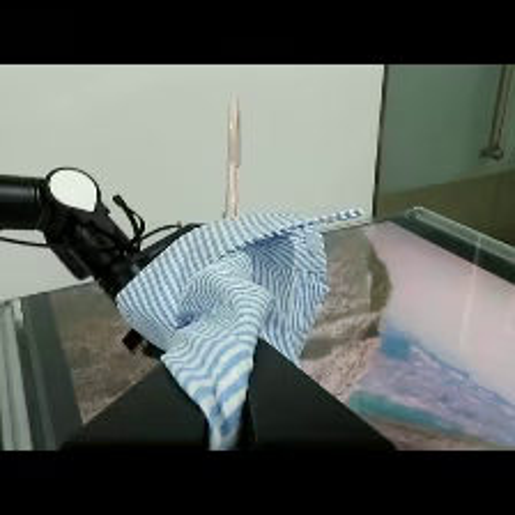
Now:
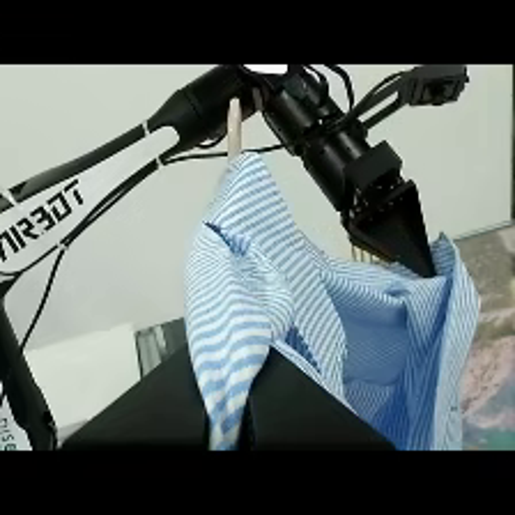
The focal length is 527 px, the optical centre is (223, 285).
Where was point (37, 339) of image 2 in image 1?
out of view
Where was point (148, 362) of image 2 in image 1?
[3, 336]
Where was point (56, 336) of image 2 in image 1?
out of view
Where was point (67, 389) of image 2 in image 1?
out of view
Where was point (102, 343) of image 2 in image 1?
out of view
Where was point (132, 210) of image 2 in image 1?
out of view
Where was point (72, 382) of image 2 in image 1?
out of view
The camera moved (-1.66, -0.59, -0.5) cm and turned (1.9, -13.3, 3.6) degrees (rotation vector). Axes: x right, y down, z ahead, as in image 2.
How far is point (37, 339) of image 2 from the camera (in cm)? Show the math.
Same point in image 1: out of view, so can't triangulate
Depth by eye ≈ 122.8 cm
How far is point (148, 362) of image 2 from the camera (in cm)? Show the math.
Same point in image 1: (3, 336)
Lens distortion: small
With the camera's turn undone = (3, 336) rotated by (-1.9, 13.3, -3.6) degrees = (139, 359)
Parallax in x = 139 - 148 = -9 px, too small to triangulate
Depth by eye ≈ 108.3 cm
